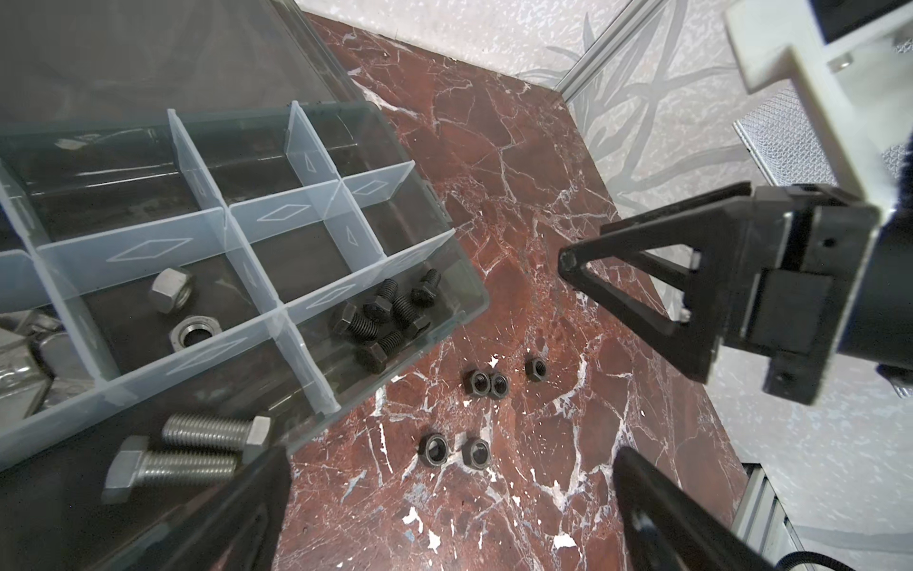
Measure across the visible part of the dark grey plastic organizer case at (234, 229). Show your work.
Actual span ≈ 18.0 cm
Edge pixels: (228, 112), (245, 409)
Span in pixels = √((245 − 228)² + (409 − 112)²) = 297 px
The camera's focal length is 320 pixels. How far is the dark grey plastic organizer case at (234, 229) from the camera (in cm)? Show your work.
Depth = focal length × actual span / span in pixels = 320 × 18.0 / 297 = 19.4 cm
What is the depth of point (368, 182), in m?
0.255
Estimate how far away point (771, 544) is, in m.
0.463
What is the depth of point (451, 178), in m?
0.377
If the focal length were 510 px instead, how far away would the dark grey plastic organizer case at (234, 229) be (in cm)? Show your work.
Depth = focal length × actual span / span in pixels = 510 × 18.0 / 297 = 30.9 cm
